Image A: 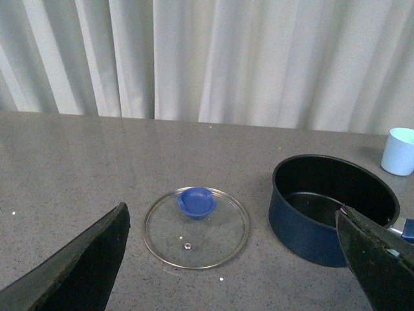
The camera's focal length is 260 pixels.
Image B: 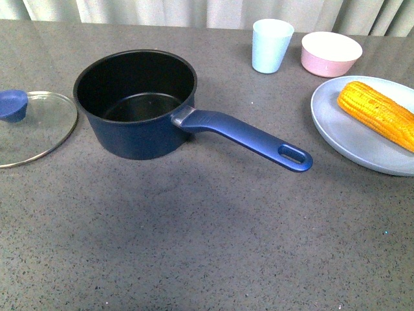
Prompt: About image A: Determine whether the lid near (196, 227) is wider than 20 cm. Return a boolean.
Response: false

